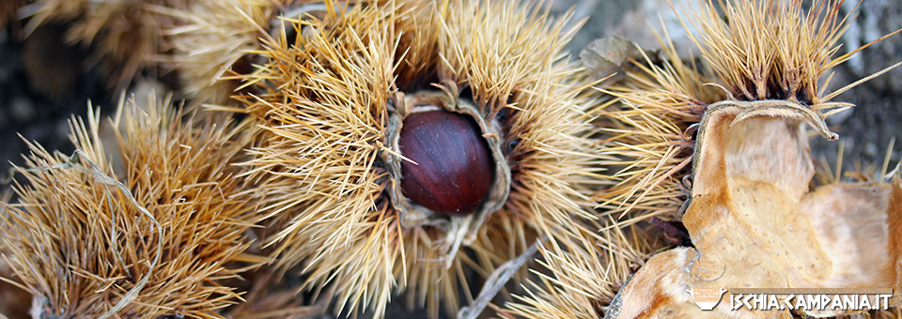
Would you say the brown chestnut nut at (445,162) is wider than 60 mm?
No.
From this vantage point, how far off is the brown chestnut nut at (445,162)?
The depth is 5.9 in.
